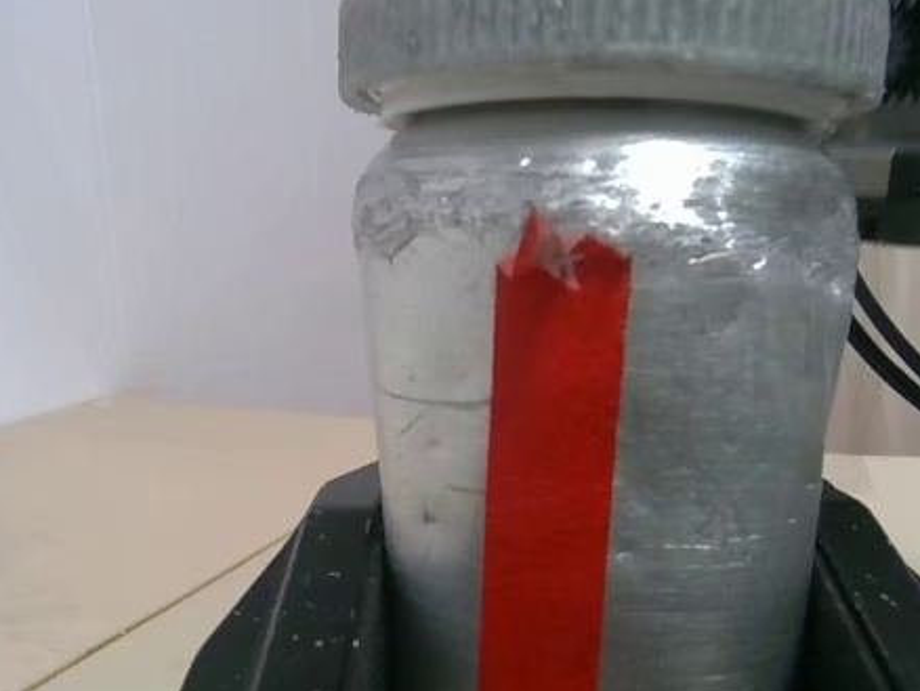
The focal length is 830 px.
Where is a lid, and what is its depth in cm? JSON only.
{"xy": [614, 24], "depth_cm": 5.5}
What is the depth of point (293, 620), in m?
0.063
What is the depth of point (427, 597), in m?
0.068
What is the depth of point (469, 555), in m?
0.065
